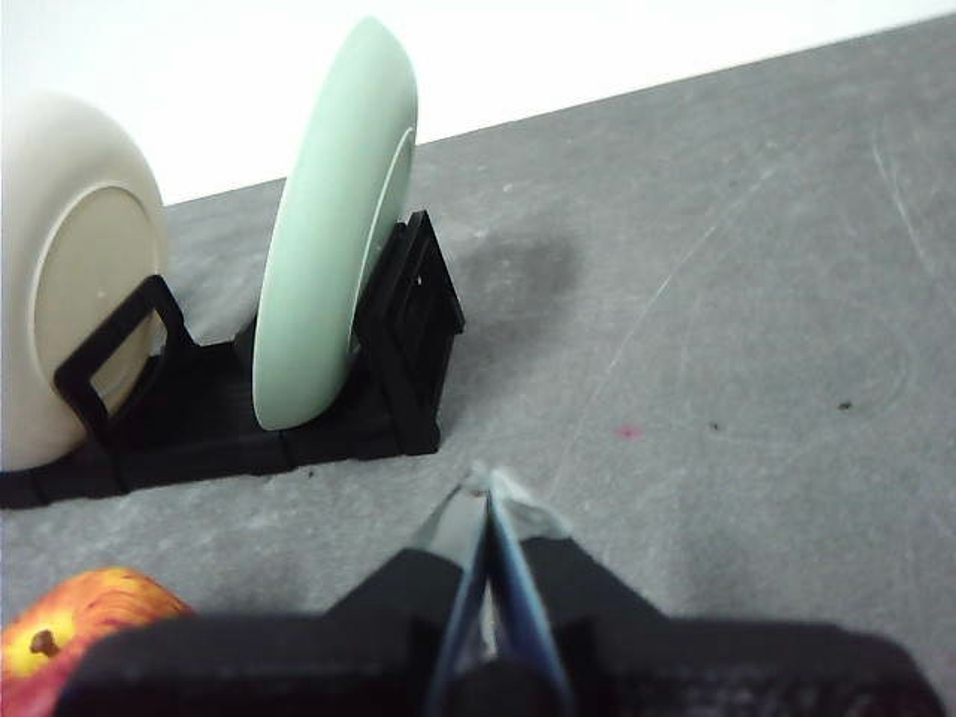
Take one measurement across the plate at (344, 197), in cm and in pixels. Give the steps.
Real size ≈ 17.4 cm
Edge pixels: (267, 427), (395, 40)
Size in pixels = sqrt((395 - 267)^2 + (427 - 40)^2) = 408 px
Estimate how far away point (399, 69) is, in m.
0.29
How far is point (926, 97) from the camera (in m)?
0.50
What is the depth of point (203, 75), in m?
0.74
